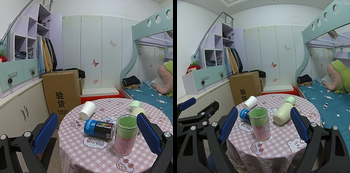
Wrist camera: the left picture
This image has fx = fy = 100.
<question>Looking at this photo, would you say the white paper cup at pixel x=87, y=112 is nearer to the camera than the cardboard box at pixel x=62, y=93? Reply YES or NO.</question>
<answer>YES</answer>
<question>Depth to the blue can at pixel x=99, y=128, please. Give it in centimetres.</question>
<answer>approx. 33.4 cm</answer>
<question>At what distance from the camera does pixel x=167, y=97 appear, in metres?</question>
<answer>approx. 1.147 m</answer>
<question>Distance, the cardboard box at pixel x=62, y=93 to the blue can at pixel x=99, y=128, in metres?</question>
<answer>approx. 0.954 m</answer>
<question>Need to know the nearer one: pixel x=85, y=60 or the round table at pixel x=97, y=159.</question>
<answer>the round table at pixel x=97, y=159</answer>
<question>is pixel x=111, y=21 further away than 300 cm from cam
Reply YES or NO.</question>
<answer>NO</answer>
